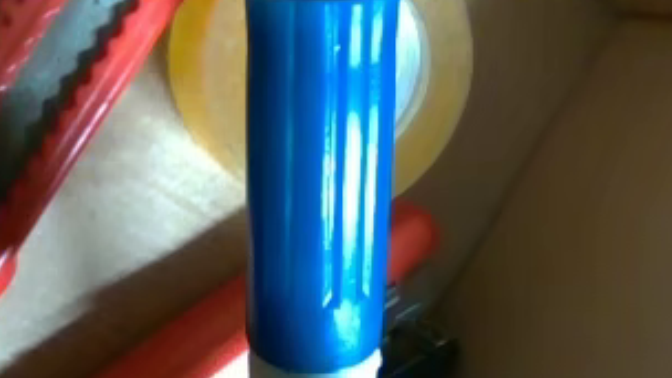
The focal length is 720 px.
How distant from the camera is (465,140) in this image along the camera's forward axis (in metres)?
0.169

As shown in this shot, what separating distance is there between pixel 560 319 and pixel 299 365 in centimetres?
9.5

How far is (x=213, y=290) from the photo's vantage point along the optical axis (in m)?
0.146

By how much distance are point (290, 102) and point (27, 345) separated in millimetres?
89

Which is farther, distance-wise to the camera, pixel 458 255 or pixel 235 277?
pixel 458 255

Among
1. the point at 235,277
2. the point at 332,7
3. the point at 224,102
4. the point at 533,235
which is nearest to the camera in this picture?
the point at 332,7

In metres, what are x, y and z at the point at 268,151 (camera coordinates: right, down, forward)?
(-0.007, -0.004, 0.070)

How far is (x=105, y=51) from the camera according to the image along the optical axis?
0.384ft

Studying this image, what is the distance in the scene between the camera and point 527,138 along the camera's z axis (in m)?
0.178

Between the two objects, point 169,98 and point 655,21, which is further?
point 655,21

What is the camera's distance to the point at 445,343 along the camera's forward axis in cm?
16.4

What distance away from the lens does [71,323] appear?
0.133m

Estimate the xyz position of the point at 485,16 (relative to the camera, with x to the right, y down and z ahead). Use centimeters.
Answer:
(3.3, -3.9, 16.2)

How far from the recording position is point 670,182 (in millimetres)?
151

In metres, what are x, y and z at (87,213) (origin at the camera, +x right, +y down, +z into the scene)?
(-0.046, 0.004, 0.129)

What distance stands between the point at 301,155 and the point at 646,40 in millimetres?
133

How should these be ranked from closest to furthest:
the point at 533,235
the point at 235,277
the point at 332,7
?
the point at 332,7
the point at 235,277
the point at 533,235

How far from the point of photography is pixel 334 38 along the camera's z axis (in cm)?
6.6

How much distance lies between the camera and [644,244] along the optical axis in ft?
0.488

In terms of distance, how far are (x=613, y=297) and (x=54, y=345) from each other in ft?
0.362

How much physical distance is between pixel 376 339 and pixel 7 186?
71mm

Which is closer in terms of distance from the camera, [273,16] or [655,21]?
[273,16]
